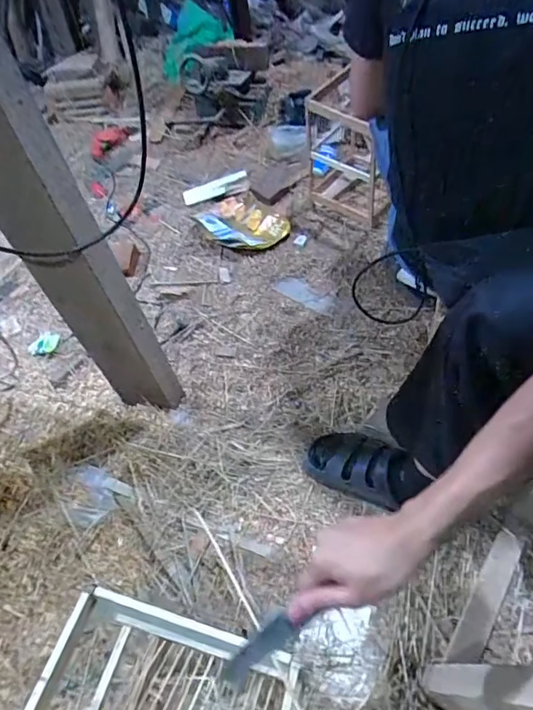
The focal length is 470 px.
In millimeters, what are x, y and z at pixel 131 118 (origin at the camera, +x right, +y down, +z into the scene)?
(-552, -966, 1929)

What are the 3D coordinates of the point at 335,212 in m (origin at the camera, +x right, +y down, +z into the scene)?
(0.204, -0.424, 1.397)

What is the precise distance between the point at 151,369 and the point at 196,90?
1175 millimetres

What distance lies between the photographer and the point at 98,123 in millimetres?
1945

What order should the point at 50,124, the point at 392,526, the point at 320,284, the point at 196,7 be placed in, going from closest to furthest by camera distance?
the point at 392,526, the point at 320,284, the point at 196,7, the point at 50,124

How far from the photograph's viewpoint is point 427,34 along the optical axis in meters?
0.526

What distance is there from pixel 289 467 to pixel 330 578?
0.478 m

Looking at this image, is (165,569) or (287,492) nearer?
(165,569)

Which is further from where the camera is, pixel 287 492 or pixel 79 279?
pixel 287 492

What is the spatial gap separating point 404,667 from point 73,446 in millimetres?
710

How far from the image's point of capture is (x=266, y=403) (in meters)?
1.005

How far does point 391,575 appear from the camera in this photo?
0.410m

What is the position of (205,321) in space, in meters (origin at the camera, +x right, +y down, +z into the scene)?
(-0.154, -0.084, 1.192)

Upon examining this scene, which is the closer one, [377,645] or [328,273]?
[377,645]

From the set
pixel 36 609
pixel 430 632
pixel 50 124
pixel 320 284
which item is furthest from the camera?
pixel 50 124

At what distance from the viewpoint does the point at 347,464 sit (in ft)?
2.779

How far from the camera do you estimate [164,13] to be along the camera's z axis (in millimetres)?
2028

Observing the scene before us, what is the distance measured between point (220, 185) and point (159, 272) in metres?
0.399

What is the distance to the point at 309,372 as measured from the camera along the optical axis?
1062 millimetres

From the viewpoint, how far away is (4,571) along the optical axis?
0.807 meters

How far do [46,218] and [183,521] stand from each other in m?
0.542

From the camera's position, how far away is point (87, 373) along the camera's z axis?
111.7cm

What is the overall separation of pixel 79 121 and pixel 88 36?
0.680 metres
